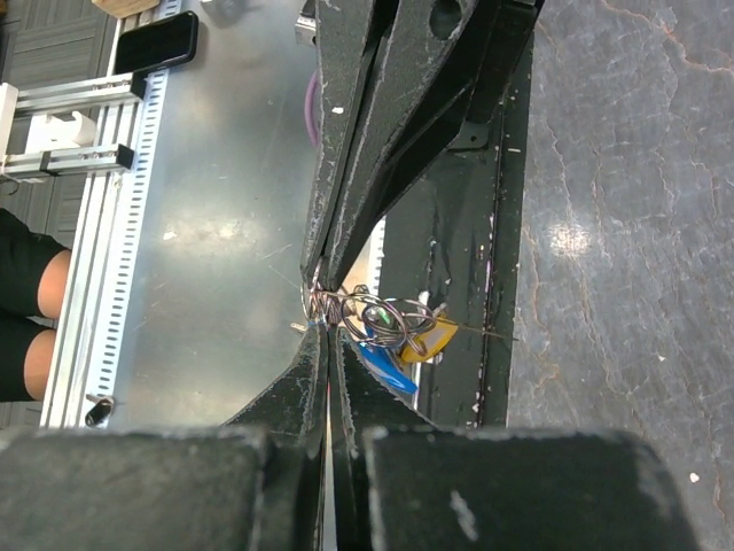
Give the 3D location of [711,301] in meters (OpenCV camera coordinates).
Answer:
(0.295, 0.022, 0.442)

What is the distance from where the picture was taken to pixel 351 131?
5.22 inches

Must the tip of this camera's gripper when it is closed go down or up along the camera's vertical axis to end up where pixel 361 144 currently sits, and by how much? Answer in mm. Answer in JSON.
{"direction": "up", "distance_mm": 53}

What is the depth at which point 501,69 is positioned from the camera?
0.522ft

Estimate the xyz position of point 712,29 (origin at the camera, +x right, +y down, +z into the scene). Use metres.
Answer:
(0.321, -0.229, 0.479)

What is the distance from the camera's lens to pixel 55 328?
0.897m

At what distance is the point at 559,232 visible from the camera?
492 mm

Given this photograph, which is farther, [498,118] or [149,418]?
[149,418]

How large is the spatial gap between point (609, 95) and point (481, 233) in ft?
0.594

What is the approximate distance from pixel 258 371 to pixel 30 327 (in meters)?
0.574

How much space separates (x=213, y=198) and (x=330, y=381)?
57.6 cm

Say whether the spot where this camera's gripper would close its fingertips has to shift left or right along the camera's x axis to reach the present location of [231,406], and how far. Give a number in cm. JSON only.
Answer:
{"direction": "left", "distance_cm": 14.9}

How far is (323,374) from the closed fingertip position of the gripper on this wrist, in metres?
0.045

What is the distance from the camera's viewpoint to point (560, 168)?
0.502 meters

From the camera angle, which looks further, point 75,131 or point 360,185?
point 75,131

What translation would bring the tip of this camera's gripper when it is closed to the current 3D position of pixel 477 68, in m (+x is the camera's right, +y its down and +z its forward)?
(0.046, -0.082, 0.007)

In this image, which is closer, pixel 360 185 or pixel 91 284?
pixel 360 185

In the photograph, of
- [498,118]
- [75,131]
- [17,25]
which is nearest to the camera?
[498,118]

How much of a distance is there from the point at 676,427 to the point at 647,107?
0.294 m

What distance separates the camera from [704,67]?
475mm

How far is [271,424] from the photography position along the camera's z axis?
7.8cm

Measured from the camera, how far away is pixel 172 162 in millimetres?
664

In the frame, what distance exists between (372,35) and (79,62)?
2335 mm

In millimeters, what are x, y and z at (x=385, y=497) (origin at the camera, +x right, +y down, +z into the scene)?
(1, 15, 33)

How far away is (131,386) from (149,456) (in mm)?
674

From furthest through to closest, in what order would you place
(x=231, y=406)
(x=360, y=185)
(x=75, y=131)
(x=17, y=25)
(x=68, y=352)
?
1. (x=17, y=25)
2. (x=75, y=131)
3. (x=68, y=352)
4. (x=231, y=406)
5. (x=360, y=185)

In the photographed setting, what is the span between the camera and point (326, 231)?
14.4 cm
